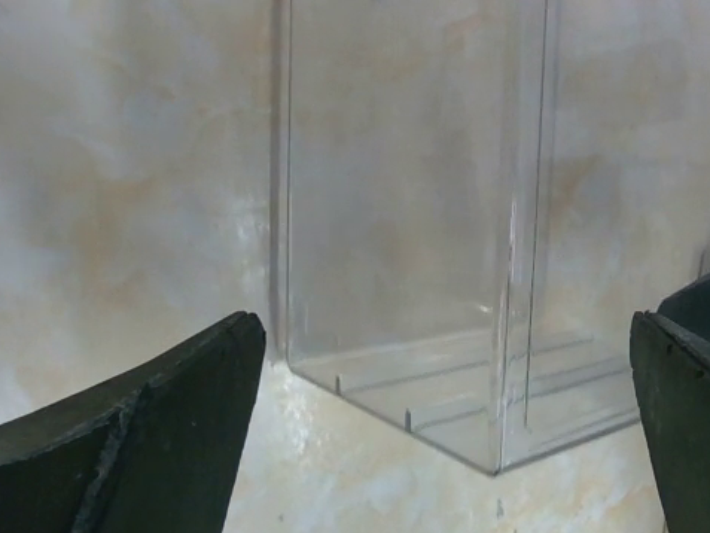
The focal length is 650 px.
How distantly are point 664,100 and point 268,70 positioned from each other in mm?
239

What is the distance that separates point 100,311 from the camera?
0.20m

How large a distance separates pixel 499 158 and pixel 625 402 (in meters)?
0.17

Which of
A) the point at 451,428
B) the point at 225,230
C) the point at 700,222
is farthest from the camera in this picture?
the point at 700,222

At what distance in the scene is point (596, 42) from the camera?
0.985 feet

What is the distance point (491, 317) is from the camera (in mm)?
284

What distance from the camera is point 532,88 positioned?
11.01 inches

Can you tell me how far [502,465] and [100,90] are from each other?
0.750ft

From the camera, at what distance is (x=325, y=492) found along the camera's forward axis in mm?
247

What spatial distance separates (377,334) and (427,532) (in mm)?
96

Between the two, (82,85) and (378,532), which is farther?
(378,532)

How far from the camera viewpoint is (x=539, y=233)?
0.967ft

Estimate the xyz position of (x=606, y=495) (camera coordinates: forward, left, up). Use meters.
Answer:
(0.351, -0.142, -0.130)

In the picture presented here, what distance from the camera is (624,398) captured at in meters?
0.35

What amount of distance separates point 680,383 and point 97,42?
0.561ft

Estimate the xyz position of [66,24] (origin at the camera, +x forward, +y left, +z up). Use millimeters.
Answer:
(181, 76, 65)

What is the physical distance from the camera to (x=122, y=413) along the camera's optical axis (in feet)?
0.30

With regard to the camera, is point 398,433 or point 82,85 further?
point 398,433

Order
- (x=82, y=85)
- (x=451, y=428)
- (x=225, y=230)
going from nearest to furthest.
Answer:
1. (x=82, y=85)
2. (x=225, y=230)
3. (x=451, y=428)

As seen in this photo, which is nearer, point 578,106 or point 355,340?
point 355,340

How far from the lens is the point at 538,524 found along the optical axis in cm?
31.9

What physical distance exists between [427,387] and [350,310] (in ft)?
0.18

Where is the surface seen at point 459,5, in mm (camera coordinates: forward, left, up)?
(251, -42, 105)
